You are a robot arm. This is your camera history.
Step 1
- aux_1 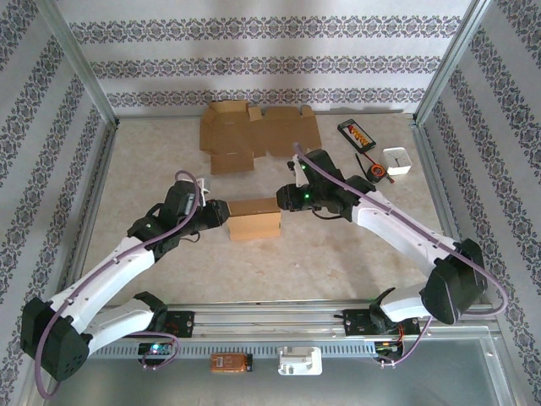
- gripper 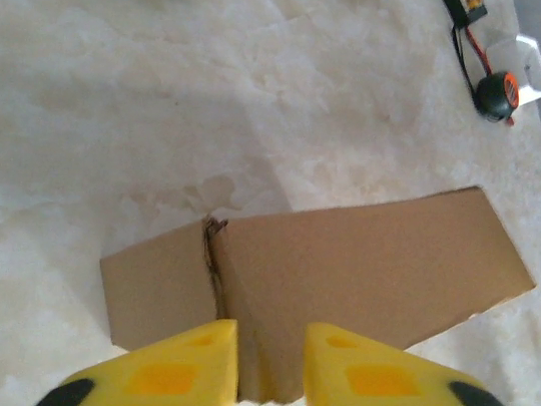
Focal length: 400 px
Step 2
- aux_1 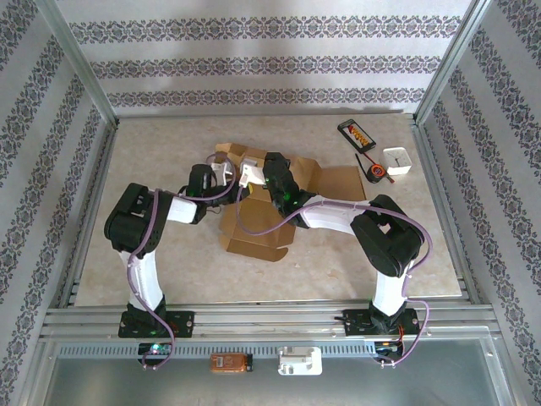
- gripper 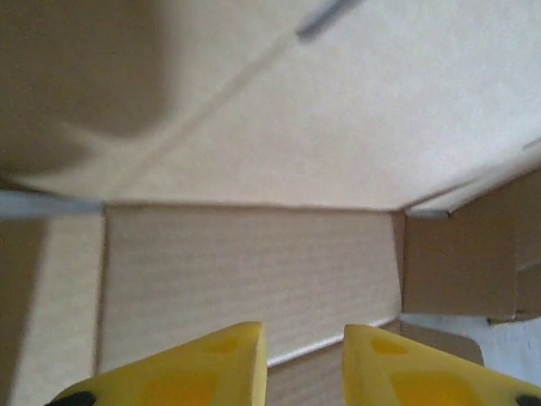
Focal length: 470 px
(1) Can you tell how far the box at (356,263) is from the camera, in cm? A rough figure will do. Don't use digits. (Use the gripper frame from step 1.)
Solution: Fifteen centimetres
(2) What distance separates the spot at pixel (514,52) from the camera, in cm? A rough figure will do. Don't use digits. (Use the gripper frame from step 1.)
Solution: Fifty-three centimetres
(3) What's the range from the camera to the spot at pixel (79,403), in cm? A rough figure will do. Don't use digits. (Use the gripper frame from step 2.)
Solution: Seven centimetres
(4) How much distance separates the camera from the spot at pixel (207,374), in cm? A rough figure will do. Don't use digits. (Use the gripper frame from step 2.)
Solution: Seven centimetres
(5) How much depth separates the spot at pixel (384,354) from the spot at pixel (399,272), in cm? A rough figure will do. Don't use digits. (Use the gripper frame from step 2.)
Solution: Fifteen centimetres
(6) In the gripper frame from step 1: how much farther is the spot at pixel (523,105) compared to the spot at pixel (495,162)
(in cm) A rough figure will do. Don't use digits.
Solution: Eight centimetres
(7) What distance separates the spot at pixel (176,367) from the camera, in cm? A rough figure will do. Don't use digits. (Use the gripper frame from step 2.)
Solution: Eight centimetres
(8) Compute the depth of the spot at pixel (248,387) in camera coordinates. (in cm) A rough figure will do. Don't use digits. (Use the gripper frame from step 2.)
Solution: Seven centimetres
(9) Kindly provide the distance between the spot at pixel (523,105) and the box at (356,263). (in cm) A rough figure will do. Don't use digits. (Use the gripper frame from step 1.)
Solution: Sixty centimetres
